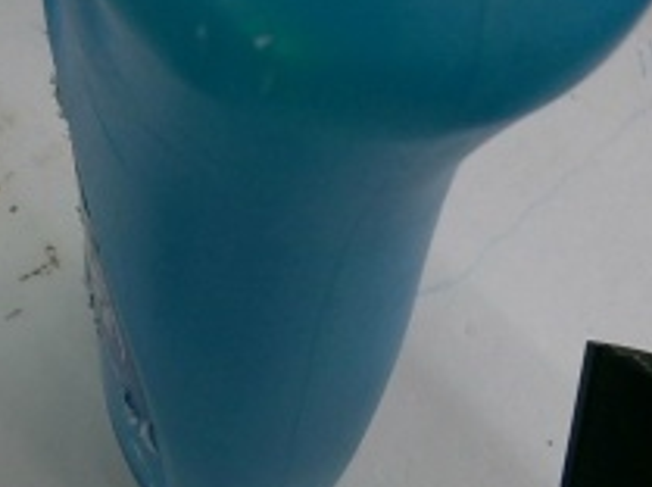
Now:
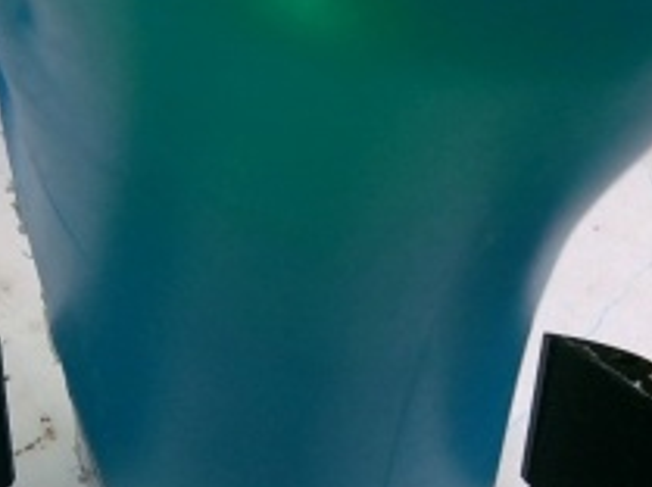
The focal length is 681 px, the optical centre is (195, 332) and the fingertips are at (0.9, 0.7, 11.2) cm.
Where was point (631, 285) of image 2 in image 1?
[593, 156]
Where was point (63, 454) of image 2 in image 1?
[67, 280]
